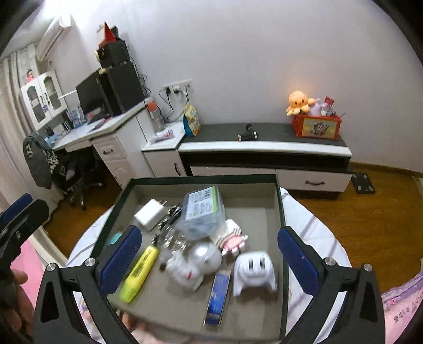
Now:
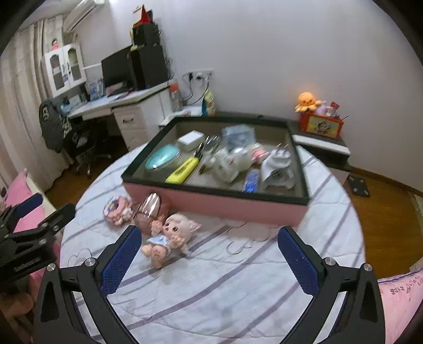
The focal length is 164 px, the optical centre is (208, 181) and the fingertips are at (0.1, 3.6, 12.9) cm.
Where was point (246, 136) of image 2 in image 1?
[212, 219]
